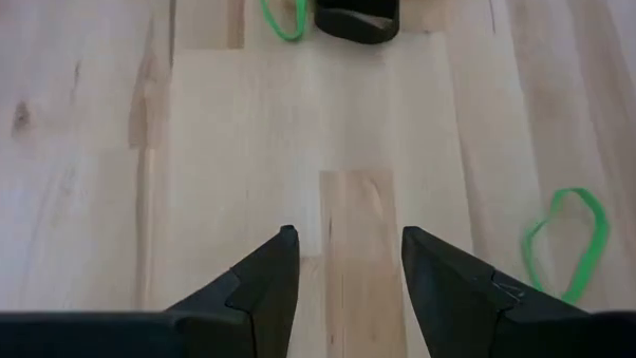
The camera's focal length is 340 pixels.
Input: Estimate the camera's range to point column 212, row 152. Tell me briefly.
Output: Looks like 7.8 inches.
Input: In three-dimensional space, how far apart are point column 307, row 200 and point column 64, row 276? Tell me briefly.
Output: It's about 5.3 inches.
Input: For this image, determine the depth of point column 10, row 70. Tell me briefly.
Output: Somewhere near 7.9 inches.
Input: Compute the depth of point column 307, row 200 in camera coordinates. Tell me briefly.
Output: Maybe 7.7 inches.
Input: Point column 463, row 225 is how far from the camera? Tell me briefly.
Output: Roughly 7.8 inches.
